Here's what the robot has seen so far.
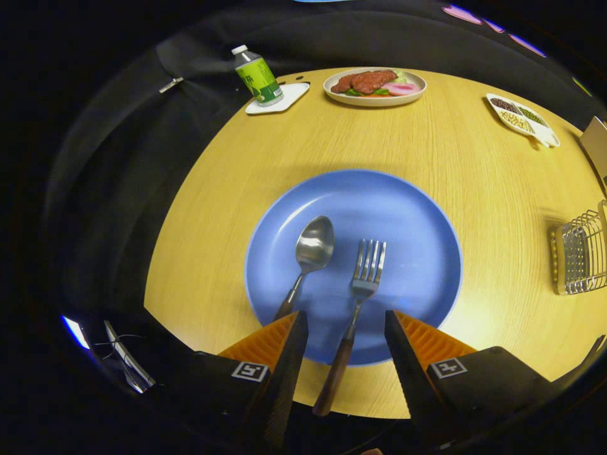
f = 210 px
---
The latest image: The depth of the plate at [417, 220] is 17.9cm.
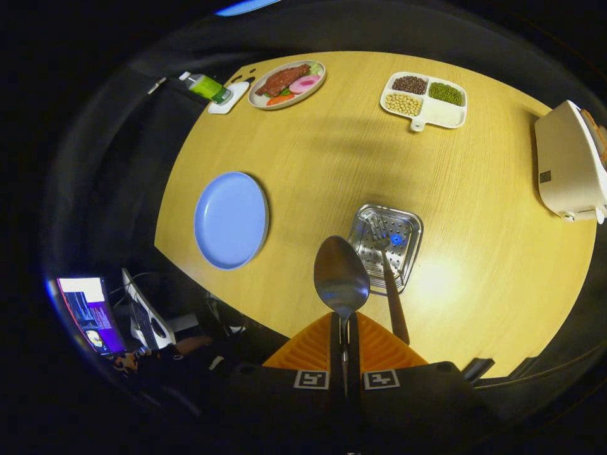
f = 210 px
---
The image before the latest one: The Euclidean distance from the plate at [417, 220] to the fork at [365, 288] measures 9.0cm.
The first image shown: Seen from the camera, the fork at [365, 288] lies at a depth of 17.5cm.
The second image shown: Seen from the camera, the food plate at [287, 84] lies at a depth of 38.3cm.
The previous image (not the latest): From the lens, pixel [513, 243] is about 13.1cm away.
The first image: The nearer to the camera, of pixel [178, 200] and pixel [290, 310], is pixel [290, 310].
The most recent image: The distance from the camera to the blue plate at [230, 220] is 41.1cm.
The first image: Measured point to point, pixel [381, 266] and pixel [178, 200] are 40.4cm apart.
